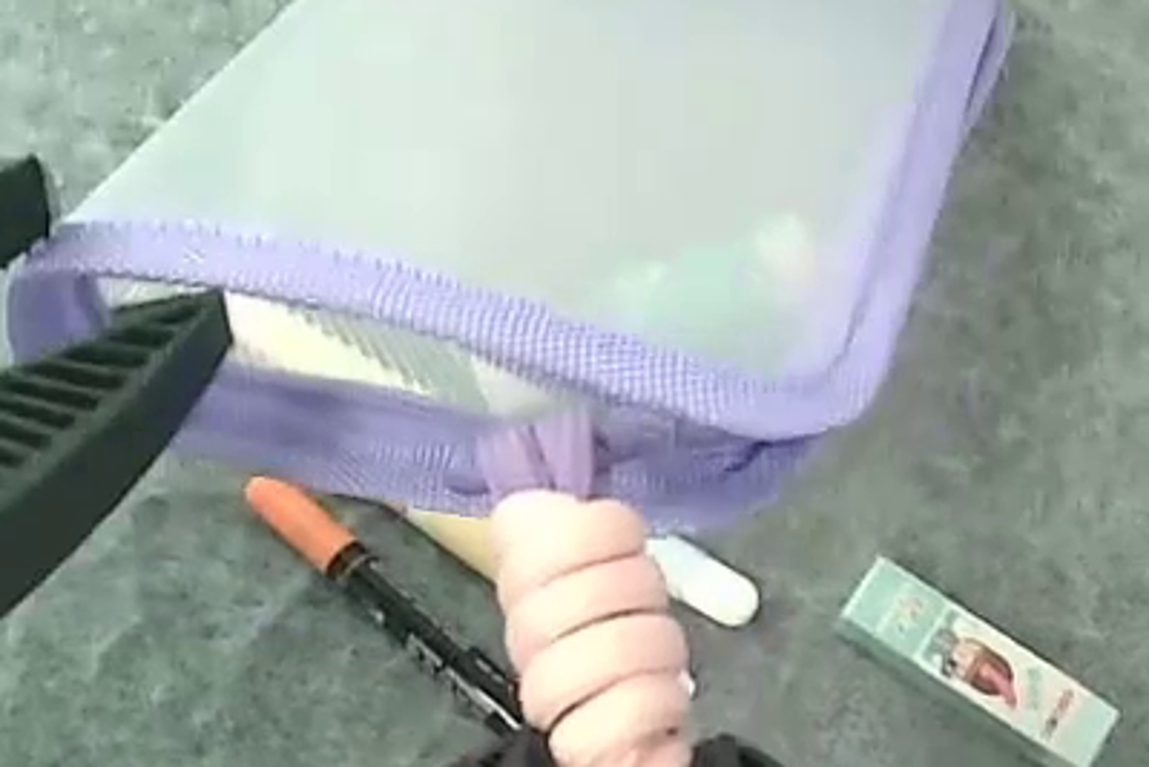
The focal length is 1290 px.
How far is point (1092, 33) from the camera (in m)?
0.33
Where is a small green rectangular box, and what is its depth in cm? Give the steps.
Pixel: (897, 619)
Edge pixels: (857, 593), (1101, 749)
Apparent span = sqrt((1101 - 857)**2 + (749 - 593)**2) = 290 px
Actual span ~ 5.9 cm
Distance from the camera = focal length * actual span / apparent span = 1290 * 5.9 / 290 = 26.2 cm
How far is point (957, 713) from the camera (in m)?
0.28
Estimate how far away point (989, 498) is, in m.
0.29
